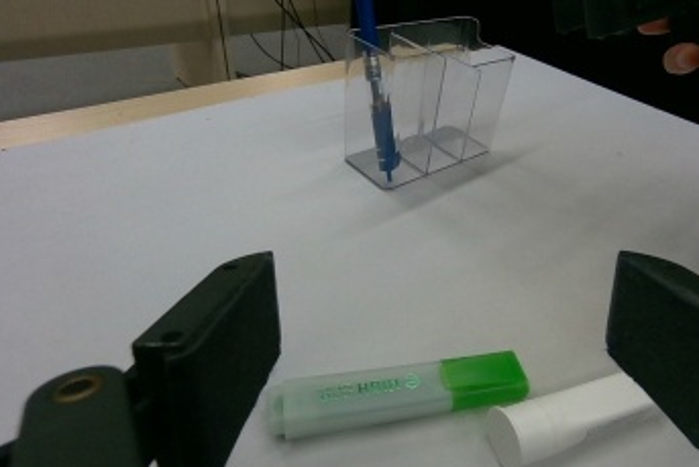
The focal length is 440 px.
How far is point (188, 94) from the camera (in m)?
0.478
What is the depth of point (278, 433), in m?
0.186
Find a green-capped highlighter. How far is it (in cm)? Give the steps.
Pixel: (335, 402)
Endpoints: (267, 413), (523, 371)
Size in pixels = sqrt((523 - 267)**2 + (413 - 371)**2) = 259 px
True size ~ 11.9 cm
Depth = focal length * true size / size in pixels = 440 * 11.9 / 259 = 20.2 cm
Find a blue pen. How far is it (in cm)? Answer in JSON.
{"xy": [382, 107], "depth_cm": 30.6}
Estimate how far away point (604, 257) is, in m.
0.310
